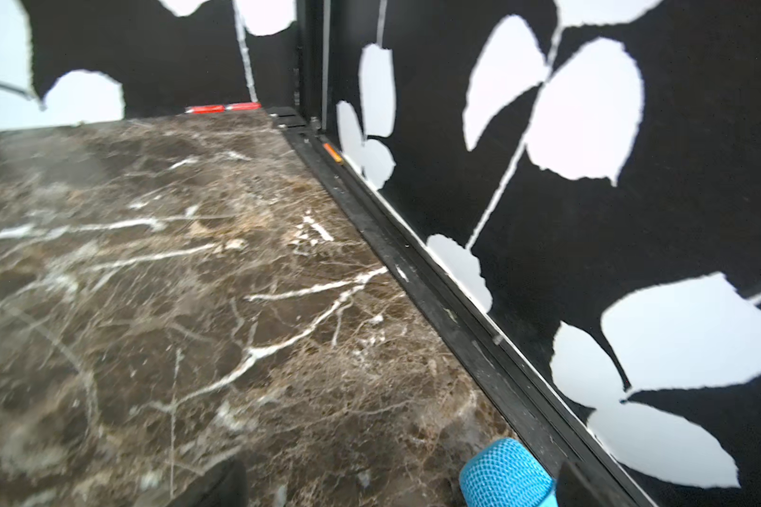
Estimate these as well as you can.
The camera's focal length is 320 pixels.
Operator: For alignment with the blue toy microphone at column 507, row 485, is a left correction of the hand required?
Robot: No.
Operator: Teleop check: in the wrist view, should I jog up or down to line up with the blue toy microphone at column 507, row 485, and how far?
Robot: Down by 60mm.
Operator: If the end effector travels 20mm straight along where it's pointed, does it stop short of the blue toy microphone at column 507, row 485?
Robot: Yes.
